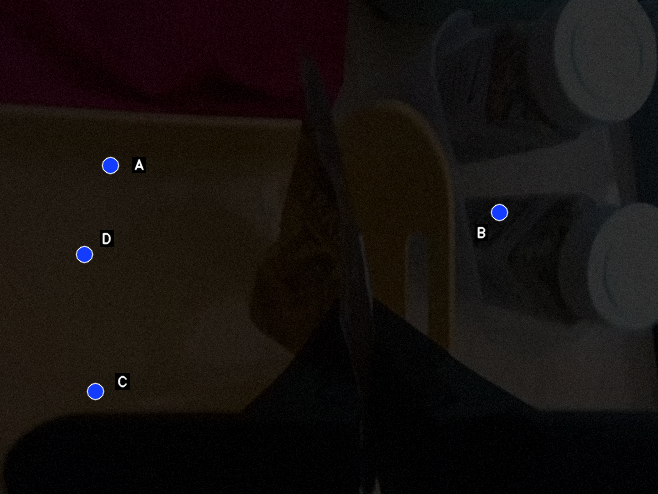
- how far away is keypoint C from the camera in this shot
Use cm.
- 20.3 cm
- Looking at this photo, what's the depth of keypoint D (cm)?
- 19.9 cm
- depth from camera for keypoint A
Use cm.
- 19.8 cm
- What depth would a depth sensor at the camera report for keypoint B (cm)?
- 21.5 cm
